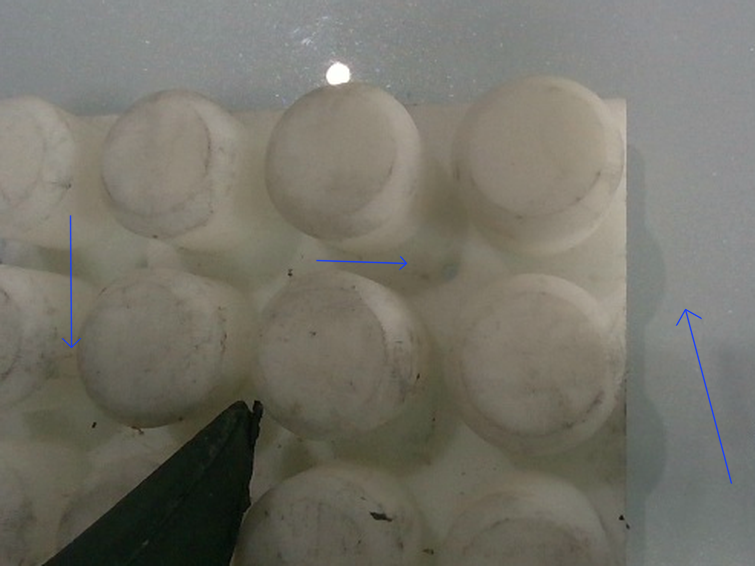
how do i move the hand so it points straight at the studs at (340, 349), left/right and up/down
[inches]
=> left: 0.8 / up: 0.5
